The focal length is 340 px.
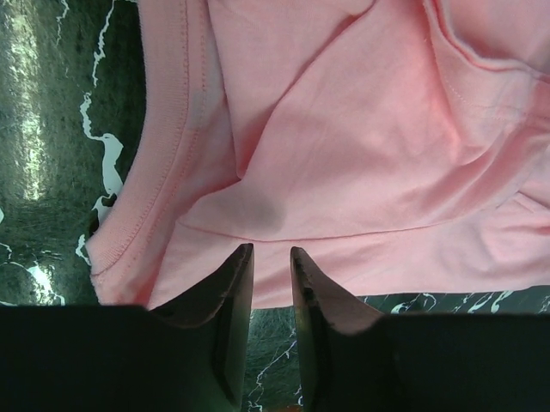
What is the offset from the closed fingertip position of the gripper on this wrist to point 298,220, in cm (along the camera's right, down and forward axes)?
(1.3, -1.4, 2.3)

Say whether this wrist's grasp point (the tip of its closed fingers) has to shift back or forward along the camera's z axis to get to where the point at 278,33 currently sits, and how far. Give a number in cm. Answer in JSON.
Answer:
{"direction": "back", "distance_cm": 2.3}

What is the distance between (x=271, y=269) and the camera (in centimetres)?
18.9

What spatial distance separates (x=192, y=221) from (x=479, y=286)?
0.294 metres

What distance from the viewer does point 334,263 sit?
0.210 m

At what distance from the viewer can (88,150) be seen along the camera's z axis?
0.431 feet

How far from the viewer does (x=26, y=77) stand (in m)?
0.111

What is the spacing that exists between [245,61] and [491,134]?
0.149 m

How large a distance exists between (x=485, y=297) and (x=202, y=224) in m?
0.353

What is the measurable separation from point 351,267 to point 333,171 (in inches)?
3.24

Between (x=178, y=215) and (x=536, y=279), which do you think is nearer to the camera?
(x=178, y=215)

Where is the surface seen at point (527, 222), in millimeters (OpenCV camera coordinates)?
(214, 12, 282)

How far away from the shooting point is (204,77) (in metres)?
0.127

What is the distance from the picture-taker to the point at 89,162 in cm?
13.4

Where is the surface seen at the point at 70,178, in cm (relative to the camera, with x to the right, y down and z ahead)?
(-8.4, -1.3, 13.5)

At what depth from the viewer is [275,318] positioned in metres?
0.246

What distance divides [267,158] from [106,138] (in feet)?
0.216

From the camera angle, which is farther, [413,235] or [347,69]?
[413,235]

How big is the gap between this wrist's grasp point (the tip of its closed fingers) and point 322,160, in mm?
50

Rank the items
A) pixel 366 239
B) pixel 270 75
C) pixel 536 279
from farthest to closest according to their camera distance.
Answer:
1. pixel 536 279
2. pixel 366 239
3. pixel 270 75

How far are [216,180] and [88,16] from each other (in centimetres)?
7.7

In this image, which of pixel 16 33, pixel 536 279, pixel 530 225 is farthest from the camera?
pixel 536 279

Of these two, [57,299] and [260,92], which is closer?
[260,92]

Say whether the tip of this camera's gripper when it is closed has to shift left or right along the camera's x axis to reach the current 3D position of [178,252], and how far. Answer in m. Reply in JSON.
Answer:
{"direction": "left", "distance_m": 0.042}

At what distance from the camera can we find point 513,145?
20.3 centimetres

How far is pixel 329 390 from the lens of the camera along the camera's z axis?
0.066 metres

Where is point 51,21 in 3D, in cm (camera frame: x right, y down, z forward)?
(-7.1, -6.0, 10.5)
